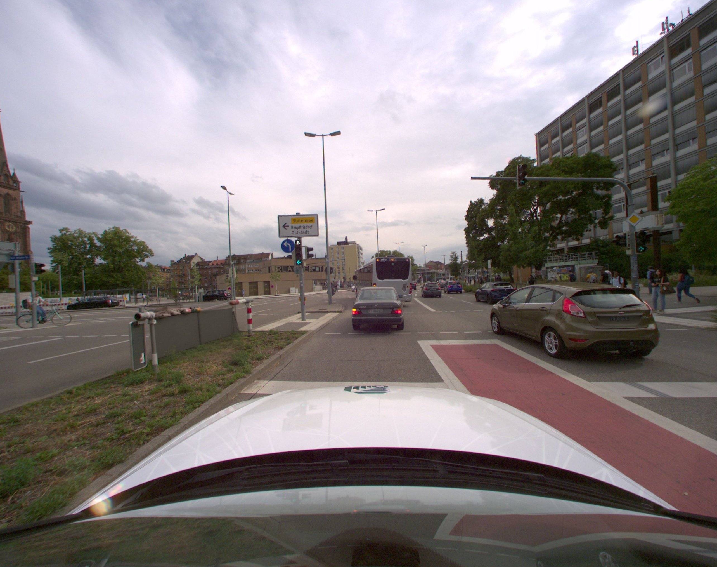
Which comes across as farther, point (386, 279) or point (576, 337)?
point (386, 279)

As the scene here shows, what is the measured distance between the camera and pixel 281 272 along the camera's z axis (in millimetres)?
58888

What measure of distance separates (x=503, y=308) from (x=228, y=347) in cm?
724

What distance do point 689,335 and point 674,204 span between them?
9106mm

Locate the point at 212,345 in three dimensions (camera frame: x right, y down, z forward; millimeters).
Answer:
(-3625, 1518, 6815)

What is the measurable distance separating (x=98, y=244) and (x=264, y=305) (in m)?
85.4

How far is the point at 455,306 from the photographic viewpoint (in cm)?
1678

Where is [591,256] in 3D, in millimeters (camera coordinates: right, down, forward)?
(31180, -3574, 35740)

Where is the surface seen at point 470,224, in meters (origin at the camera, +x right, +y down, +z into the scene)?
(20.18, -10.51, 48.42)

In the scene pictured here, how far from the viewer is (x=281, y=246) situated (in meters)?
11.6

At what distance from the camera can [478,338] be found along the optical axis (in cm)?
720

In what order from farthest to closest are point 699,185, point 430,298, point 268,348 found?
point 430,298, point 699,185, point 268,348

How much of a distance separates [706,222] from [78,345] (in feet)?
72.7

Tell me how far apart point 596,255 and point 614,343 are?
111 feet

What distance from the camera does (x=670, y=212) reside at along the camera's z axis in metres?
11.8

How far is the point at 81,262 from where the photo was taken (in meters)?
70.9

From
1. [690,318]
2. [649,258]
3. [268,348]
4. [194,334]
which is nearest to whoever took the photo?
[194,334]

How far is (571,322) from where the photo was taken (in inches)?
188

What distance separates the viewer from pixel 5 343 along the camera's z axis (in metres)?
9.03

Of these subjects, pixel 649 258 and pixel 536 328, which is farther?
pixel 649 258

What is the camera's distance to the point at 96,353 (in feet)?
22.5

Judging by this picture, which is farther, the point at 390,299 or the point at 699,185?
the point at 699,185

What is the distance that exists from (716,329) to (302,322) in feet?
41.2
